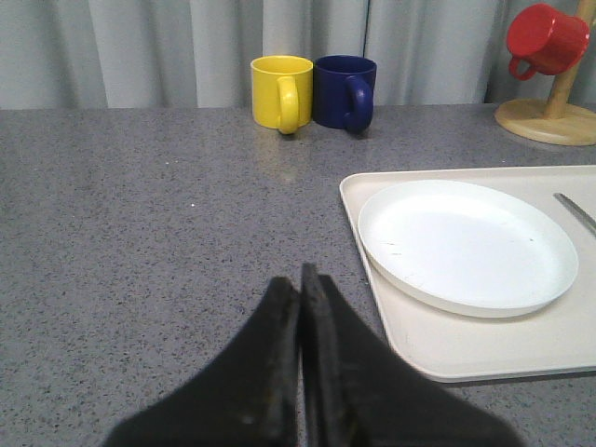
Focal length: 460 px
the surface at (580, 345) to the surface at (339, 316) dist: 313 millimeters
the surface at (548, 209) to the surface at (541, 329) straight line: 179 millimeters
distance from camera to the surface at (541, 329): 341 millimeters
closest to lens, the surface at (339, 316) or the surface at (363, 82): The surface at (339, 316)
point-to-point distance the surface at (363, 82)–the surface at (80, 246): 385 millimeters
